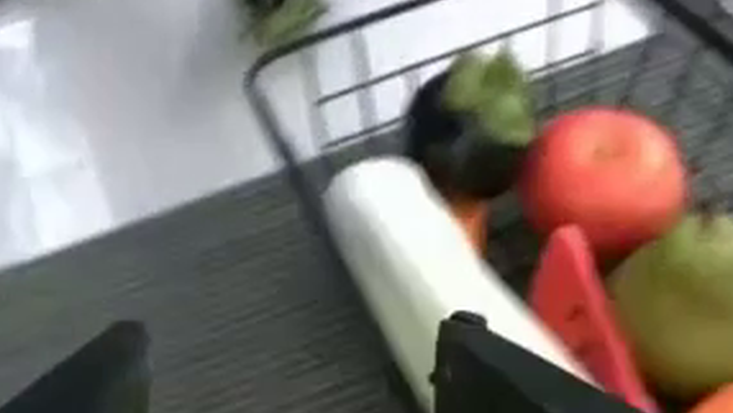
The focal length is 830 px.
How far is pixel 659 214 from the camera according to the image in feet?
1.341

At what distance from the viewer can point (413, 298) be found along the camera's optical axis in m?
0.336

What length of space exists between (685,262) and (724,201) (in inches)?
5.71

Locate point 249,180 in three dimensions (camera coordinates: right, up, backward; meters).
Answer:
(-0.073, 0.016, -0.502)

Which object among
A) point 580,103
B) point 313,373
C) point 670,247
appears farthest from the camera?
point 580,103

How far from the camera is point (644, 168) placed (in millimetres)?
408

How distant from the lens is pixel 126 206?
1.617 ft

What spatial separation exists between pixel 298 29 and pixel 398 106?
0.325ft

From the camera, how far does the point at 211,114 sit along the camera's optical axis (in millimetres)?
540

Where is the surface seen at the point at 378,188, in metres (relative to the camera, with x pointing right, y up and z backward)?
(0.003, 0.007, -0.348)

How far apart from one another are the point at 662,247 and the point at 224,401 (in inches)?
8.35

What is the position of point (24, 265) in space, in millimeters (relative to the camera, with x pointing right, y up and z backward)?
(-204, -35, -467)

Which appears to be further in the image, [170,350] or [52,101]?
[52,101]

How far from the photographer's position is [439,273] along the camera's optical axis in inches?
13.10

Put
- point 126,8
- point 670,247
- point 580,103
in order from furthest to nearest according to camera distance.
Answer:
1. point 126,8
2. point 580,103
3. point 670,247

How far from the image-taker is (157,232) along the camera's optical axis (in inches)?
18.83

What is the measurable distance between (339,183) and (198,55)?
26.7cm

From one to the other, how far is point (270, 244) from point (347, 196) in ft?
0.428

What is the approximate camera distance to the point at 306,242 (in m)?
0.471

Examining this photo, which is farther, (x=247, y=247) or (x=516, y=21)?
(x=516, y=21)

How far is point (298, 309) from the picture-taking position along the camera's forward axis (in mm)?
441

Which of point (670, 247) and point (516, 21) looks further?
point (516, 21)

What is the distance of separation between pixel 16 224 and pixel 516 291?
298 mm
